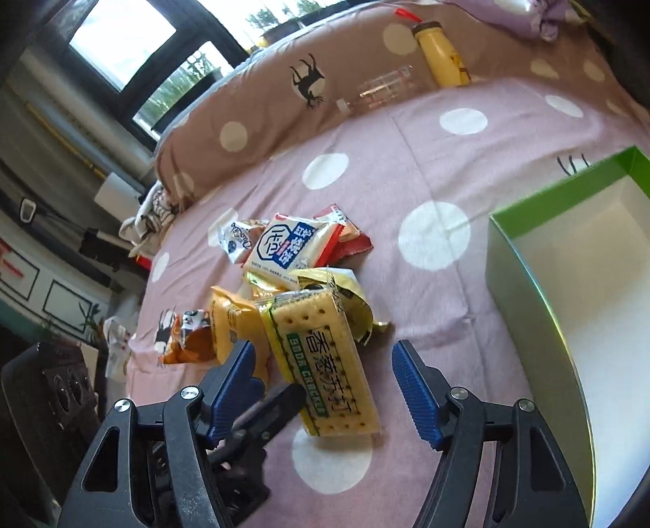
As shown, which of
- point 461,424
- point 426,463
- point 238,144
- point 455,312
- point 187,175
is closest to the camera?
point 461,424

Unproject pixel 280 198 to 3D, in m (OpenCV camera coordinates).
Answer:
(-0.061, -0.113, 0.340)

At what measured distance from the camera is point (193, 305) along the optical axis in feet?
1.079

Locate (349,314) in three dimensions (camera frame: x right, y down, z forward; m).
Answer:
(0.018, 0.025, 0.167)

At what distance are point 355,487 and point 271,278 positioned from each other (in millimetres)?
191

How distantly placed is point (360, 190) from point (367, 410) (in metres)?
0.226

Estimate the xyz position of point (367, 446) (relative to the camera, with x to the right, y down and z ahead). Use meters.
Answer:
(0.031, 0.119, 0.146)

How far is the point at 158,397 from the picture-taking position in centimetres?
27.9

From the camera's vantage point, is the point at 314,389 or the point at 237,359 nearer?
the point at 237,359

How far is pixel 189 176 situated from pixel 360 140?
0.439 metres

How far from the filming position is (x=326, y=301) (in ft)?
0.470

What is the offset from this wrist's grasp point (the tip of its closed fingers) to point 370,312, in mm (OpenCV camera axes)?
(30, -13, 35)

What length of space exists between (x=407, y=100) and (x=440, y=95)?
5.8 centimetres

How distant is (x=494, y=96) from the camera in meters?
0.235

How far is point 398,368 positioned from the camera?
0.100m

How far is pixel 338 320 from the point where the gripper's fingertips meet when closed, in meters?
0.019

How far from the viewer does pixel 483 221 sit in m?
0.180

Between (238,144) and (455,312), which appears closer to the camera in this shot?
(455,312)

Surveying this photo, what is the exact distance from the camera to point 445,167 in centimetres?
22.5

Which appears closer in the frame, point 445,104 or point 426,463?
point 426,463

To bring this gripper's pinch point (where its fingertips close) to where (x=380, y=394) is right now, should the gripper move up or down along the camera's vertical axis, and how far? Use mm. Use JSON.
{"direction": "down", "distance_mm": 47}

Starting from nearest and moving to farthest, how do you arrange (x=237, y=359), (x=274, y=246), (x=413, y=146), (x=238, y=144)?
(x=237, y=359)
(x=274, y=246)
(x=413, y=146)
(x=238, y=144)

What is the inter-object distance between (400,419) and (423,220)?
168mm

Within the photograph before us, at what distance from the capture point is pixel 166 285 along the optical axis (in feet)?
1.324

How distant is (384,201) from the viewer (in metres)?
0.246

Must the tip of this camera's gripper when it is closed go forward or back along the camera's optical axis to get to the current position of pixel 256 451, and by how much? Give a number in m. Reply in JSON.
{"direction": "back", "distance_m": 0.040}

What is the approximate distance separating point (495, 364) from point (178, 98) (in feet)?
4.767
